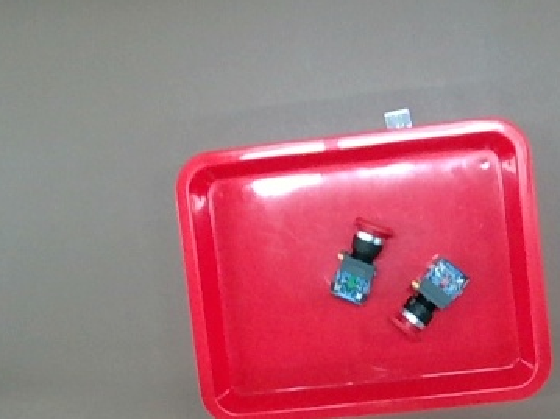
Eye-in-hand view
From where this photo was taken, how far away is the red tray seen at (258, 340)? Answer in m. The depth is 0.597 meters.
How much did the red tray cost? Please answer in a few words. Can't tell from the photo.
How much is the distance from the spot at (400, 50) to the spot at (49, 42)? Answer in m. It comes to 0.348 meters.
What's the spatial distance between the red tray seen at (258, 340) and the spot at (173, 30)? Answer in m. It comes to 0.316 meters.
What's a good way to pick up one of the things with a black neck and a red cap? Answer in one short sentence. Grip it gently around the black middle part and lift it straight up.
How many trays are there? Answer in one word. One
